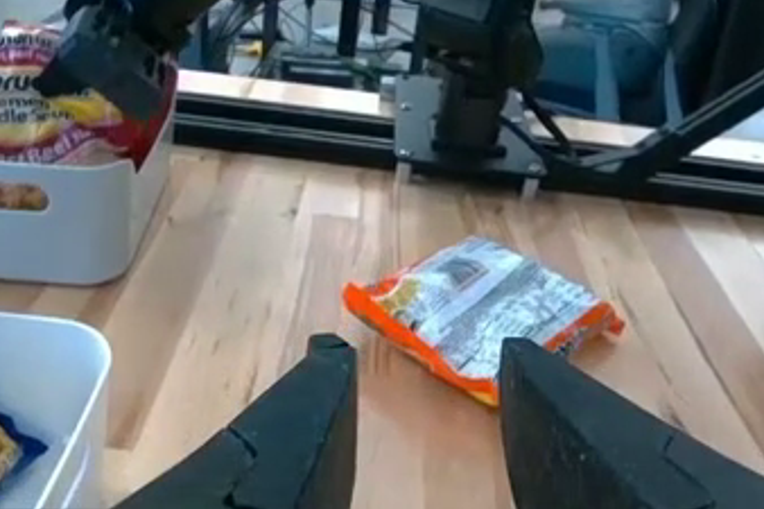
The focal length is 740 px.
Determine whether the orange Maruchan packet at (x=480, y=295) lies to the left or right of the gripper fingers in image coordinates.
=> right
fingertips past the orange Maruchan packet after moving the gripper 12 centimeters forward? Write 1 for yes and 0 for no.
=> 0
